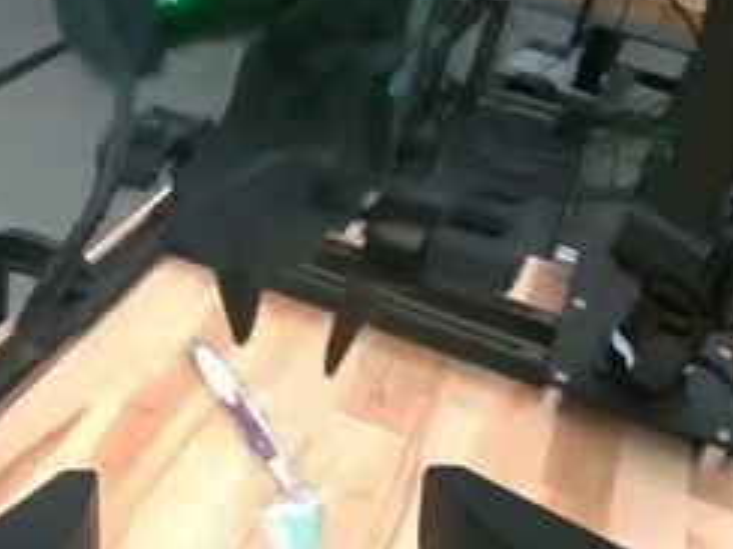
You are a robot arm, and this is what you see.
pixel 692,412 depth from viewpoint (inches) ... 27.3
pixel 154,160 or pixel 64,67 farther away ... pixel 64,67
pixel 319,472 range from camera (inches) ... 23.0
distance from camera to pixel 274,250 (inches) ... 13.5
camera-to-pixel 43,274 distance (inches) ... 25.4
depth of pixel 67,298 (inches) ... 25.8
